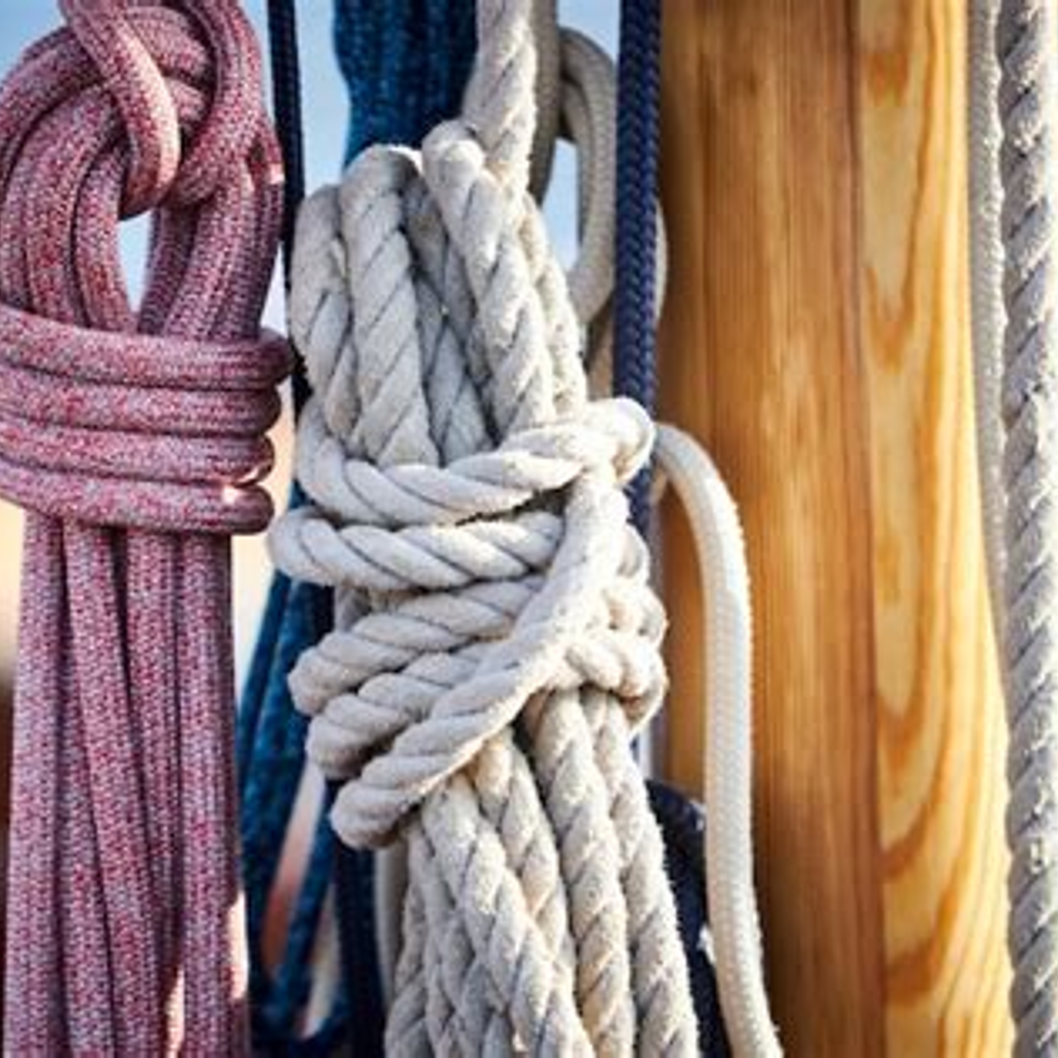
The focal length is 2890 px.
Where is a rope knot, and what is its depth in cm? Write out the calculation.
Pixel: (467, 600)
Opposite edges: (313, 754), (647, 420)
Apparent size = sqrt((647 - 313)^2 + (754 - 420)^2) = 472 px
Real size ≈ 12.0 cm
Depth = focal length * real size / apparent size = 2890 * 12.0 / 472 = 73.5 cm
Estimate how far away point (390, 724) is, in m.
0.734
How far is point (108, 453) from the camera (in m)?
0.760
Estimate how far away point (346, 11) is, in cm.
85.5
